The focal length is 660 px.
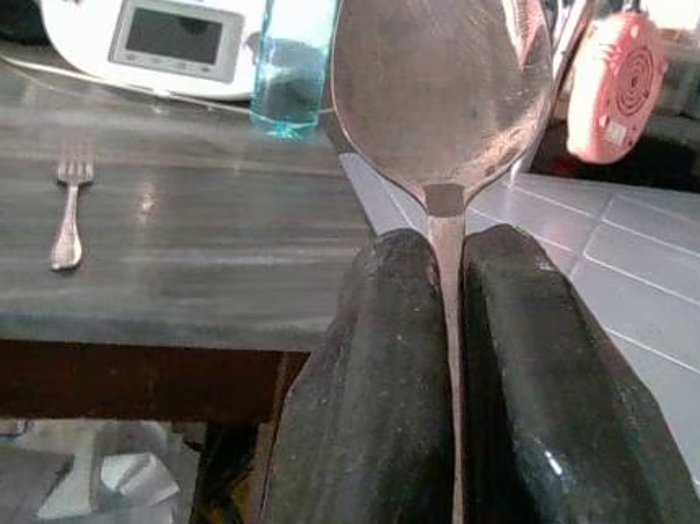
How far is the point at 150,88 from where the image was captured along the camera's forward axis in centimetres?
66.5

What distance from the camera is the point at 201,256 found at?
15.82 inches

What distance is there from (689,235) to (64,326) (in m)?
0.554

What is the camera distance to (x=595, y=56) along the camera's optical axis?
0.604 meters

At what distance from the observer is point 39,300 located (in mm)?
334

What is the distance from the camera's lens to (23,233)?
0.386 metres

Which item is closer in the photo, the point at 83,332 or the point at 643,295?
the point at 83,332

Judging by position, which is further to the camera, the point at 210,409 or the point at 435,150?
the point at 210,409

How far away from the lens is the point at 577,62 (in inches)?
25.50

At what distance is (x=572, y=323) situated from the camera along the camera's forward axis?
2.69 inches

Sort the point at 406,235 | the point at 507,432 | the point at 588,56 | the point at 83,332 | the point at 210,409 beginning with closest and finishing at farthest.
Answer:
the point at 507,432 → the point at 406,235 → the point at 83,332 → the point at 210,409 → the point at 588,56

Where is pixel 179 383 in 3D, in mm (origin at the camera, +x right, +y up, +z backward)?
(-96, -67, -380)

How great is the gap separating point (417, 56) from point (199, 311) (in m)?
0.256

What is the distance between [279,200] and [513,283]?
0.437 metres

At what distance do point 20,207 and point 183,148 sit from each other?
7.07 inches

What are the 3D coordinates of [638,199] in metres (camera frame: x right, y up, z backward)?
(0.319, 0.069, -0.705)

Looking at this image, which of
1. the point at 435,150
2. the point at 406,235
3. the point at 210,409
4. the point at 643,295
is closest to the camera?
the point at 406,235

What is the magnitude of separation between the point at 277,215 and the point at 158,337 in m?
0.157

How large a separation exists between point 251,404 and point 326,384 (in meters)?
0.344

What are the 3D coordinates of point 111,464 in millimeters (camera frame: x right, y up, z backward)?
(-290, -245, -830)

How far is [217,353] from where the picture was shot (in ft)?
1.172

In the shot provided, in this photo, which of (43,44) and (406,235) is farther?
(43,44)

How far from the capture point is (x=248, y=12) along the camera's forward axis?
2.281ft
